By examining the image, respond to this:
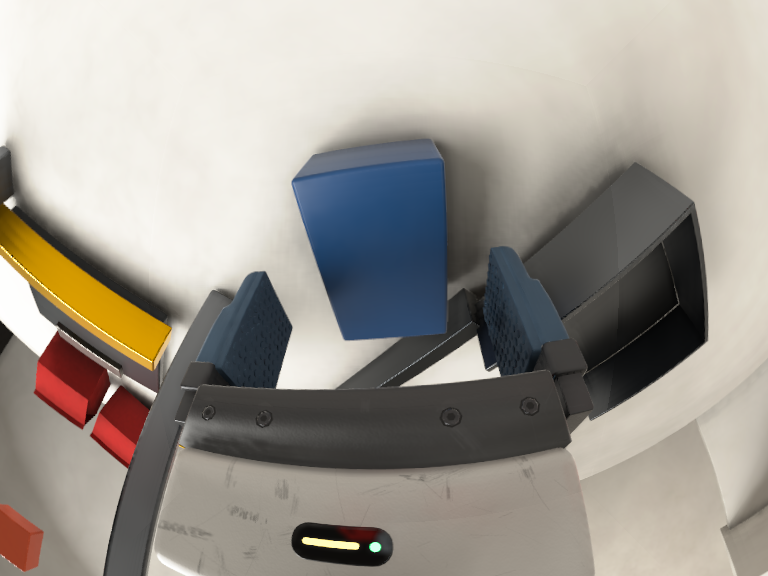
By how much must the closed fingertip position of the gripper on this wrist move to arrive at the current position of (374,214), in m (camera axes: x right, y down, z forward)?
(-0.001, -0.029, -0.024)

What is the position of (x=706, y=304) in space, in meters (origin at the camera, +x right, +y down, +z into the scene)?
(0.202, 0.010, 0.108)

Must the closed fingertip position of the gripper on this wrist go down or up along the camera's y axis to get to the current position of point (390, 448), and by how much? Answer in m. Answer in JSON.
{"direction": "down", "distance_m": 0.031}

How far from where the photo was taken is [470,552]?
0.04 metres

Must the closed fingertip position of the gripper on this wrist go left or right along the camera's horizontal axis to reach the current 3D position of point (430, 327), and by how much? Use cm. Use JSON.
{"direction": "right", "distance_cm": 2.5}

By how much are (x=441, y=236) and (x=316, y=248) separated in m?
0.05

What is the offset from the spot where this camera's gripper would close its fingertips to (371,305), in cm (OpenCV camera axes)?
(-0.4, 0.6, 0.7)

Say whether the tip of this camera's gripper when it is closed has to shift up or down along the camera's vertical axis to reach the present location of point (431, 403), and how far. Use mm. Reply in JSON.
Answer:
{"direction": "down", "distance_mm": 23}

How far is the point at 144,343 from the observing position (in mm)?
168

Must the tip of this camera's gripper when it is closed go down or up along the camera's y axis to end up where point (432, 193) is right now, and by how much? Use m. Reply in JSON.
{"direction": "up", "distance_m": 0.035}

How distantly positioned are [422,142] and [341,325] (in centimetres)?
9.4

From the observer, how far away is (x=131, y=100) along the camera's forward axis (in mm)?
95

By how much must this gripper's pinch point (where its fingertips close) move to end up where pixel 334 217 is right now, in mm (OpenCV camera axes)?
(-16, -28, -23)

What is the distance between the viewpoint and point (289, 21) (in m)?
0.08

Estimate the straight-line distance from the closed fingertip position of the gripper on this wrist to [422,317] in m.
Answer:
0.03

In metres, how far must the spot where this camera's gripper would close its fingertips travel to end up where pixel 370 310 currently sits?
0.01

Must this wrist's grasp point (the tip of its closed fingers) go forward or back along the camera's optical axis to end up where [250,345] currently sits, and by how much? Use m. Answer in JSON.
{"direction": "back", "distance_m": 0.026}

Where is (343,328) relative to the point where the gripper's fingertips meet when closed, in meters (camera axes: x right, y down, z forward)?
(-0.018, 0.019, 0.018)

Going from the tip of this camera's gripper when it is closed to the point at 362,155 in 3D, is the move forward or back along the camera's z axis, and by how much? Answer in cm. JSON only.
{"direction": "back", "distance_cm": 2.4}

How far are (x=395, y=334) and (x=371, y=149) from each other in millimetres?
89
